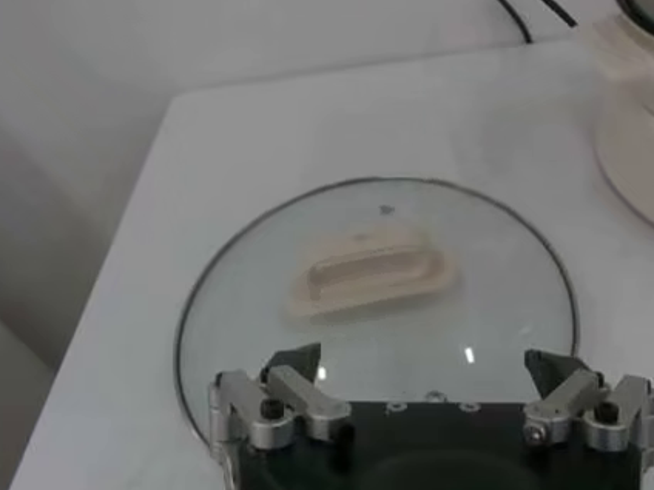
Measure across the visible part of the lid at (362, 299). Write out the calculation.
Real size ≈ 28.1 cm
Opposite edges: (181, 320), (566, 276)
Size in the image = √((566 − 181)² + (320 − 276)²) = 388 px
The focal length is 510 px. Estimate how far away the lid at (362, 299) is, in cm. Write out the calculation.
Distance from the camera = focal length × real size / size in the image = 510 × 28.1 / 388 = 36.9 cm
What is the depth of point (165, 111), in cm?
63.0
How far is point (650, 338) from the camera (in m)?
0.34
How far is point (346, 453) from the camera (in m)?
0.14
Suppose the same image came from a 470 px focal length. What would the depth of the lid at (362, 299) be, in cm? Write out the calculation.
Distance from the camera = focal length × real size / size in the image = 470 × 28.1 / 388 = 34.0 cm
